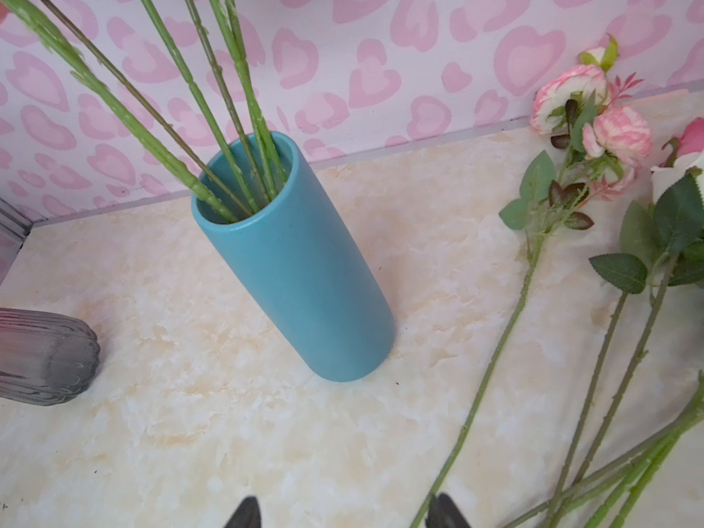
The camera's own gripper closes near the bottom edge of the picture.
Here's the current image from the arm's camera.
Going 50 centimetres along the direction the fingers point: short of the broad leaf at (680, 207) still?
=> no
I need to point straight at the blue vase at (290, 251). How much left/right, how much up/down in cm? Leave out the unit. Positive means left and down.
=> [2.7, -1.3]
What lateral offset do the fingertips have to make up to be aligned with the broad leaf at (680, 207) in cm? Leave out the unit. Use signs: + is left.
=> -27.0
